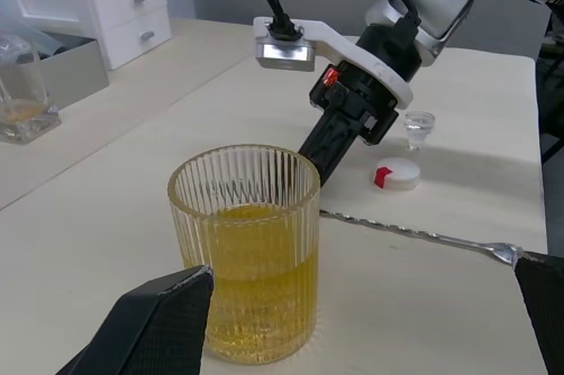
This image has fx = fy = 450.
The width across the white cap works out to 37 mm.
